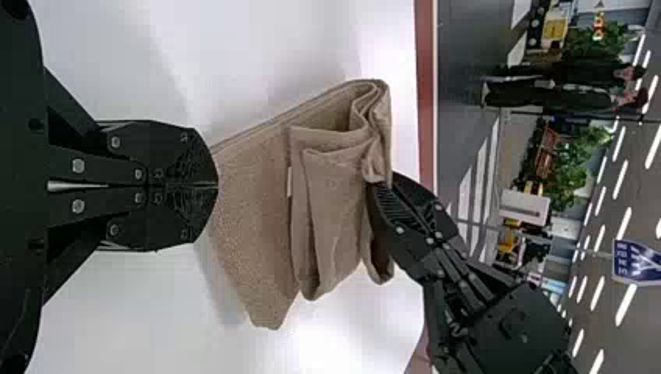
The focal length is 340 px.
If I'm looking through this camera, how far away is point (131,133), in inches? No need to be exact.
Roughly 5 in.

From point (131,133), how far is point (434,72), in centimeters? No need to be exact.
Roughly 314 cm in a straight line.

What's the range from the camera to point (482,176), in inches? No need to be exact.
It's about 218 in away.

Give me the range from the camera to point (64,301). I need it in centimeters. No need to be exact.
Approximately 18 cm.

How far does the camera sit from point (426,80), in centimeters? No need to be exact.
It's about 284 cm away.

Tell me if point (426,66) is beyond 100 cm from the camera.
yep

